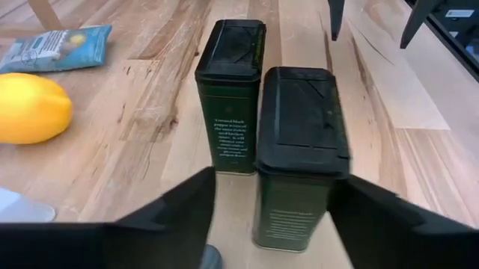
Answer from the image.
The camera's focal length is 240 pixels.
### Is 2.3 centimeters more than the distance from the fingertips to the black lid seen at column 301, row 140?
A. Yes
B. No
B.

